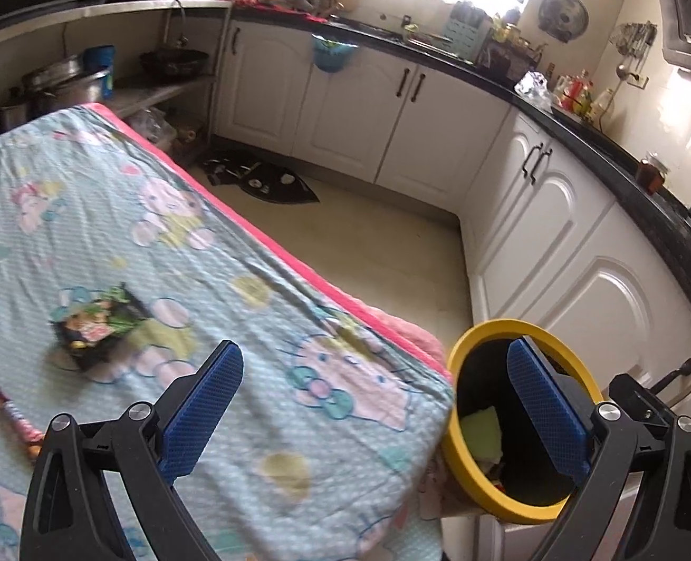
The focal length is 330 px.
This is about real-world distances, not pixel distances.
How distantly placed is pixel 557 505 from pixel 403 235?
1251mm

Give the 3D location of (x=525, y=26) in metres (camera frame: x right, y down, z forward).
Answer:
(0.948, -1.359, 1.141)

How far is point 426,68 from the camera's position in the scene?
3.397 feet

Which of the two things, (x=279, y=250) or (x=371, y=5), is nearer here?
(x=279, y=250)

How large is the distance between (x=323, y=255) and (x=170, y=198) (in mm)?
881

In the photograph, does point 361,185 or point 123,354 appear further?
point 361,185

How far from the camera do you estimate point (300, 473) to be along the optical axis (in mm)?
176

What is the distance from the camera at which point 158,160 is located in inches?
13.53

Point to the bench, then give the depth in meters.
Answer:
(276,396), 0.209 meters

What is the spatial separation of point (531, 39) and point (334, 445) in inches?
77.21

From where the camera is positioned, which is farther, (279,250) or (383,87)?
(383,87)

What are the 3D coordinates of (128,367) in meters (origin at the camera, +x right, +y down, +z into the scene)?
(-0.153, 0.064, 0.187)

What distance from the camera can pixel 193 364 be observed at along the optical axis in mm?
207

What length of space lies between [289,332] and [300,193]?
1.234 metres

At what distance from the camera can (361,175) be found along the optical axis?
143.0 centimetres

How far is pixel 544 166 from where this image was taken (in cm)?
76.1

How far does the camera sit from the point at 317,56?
1021 mm

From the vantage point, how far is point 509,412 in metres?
0.450
